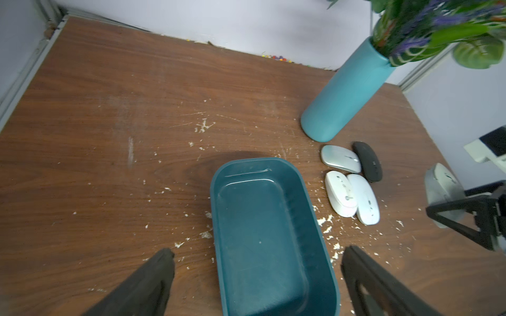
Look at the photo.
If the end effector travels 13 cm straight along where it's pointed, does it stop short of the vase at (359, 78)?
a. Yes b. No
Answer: a
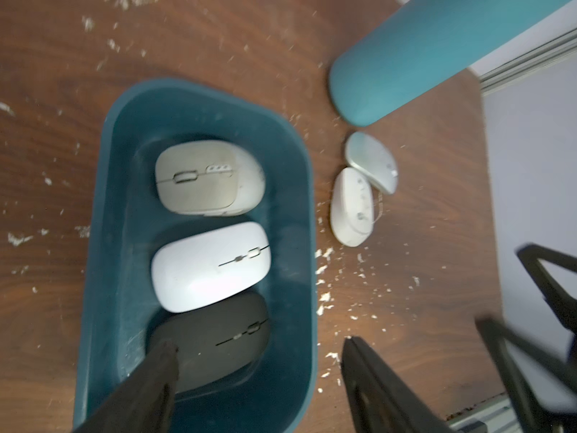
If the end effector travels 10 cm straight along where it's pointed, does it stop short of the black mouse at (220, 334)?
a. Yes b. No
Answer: b
